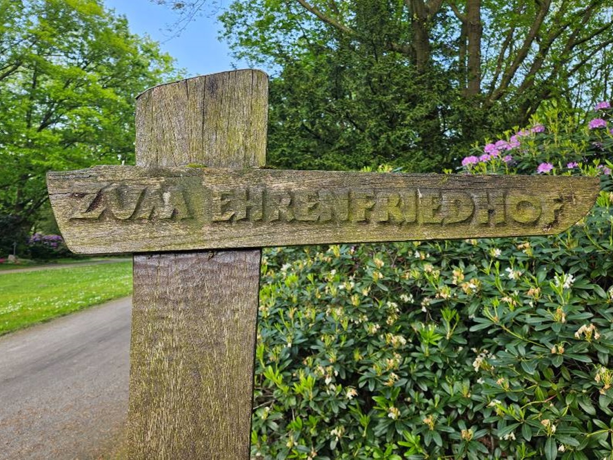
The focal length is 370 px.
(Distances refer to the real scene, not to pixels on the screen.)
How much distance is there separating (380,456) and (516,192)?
4.27ft

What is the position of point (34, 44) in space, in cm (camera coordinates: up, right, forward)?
(803, -1177, 1654)

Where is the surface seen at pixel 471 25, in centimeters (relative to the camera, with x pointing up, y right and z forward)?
(420, 341, 757)

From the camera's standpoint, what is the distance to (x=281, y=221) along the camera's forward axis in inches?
42.6

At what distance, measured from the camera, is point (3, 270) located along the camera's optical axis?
14209 mm

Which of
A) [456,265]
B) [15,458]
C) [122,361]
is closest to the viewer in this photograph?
[456,265]

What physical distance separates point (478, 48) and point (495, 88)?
6.43 feet

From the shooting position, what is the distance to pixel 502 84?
8.01 meters

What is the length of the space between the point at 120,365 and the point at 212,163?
4199 millimetres

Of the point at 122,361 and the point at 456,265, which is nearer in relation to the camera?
the point at 456,265

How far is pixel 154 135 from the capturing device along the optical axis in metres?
1.10

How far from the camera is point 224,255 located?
3.52 ft

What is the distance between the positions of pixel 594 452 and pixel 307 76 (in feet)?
25.0

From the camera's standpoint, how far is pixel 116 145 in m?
18.6

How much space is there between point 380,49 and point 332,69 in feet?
3.50

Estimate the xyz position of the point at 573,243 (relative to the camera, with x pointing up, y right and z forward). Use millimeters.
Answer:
(-65, 1274, 1738)

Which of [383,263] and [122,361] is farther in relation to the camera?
[122,361]

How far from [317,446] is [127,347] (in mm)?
4134

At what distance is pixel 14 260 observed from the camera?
16.7 m

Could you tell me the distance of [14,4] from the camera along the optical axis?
50.8ft

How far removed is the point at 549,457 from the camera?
4.33ft

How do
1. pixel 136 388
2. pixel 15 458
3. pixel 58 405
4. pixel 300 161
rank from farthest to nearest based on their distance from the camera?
pixel 300 161 → pixel 58 405 → pixel 15 458 → pixel 136 388

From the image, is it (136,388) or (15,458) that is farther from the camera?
(15,458)
